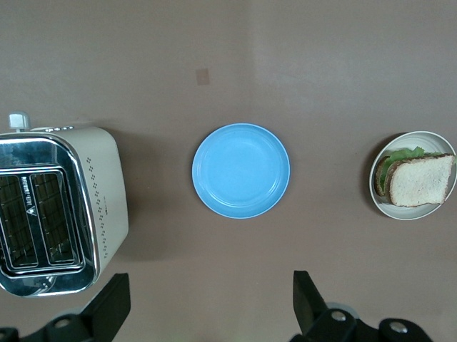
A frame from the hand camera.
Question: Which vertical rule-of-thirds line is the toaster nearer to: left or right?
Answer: left

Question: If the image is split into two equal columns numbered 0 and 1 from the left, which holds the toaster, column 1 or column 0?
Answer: column 0

